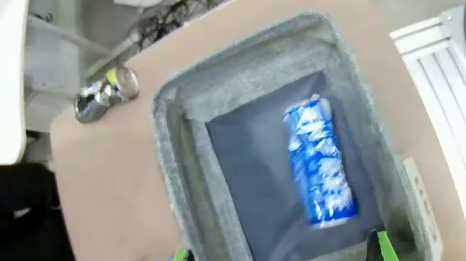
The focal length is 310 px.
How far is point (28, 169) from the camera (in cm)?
49.3
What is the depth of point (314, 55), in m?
0.34
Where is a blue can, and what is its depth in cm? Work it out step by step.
Location: (329, 204)
Edge pixels: (301, 103), (334, 225)
Span in the image = √((334 − 301)² + (225 − 103)²) = 126 px
Physical span ≈ 13.1 cm
Distance = focal length × physical span / span in the image = 310 × 13.1 / 126 = 32.2 cm
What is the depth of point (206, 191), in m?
0.38
